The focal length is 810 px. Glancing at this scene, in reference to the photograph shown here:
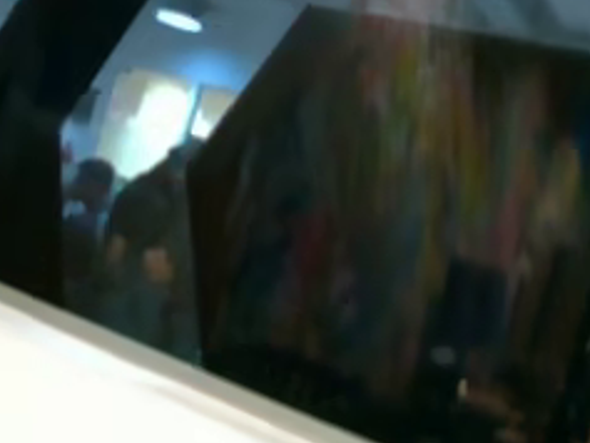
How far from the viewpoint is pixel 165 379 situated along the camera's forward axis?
901 millimetres

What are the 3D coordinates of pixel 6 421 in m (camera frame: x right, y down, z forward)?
(-0.342, 0.238, 0.995)

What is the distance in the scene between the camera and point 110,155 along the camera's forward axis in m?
1.054

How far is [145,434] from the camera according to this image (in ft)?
2.954

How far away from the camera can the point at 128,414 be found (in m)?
0.914

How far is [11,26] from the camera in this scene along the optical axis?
1.146 metres

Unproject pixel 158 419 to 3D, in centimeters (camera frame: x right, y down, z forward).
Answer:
(-14.6, 21.3, 89.5)

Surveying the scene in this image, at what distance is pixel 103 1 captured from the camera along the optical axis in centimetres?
109.2

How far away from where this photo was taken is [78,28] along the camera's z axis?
1099 mm

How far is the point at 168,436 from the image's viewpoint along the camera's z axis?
34.90 inches

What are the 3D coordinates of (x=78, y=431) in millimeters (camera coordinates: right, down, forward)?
(-243, 237, 944)

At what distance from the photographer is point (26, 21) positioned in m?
1.137
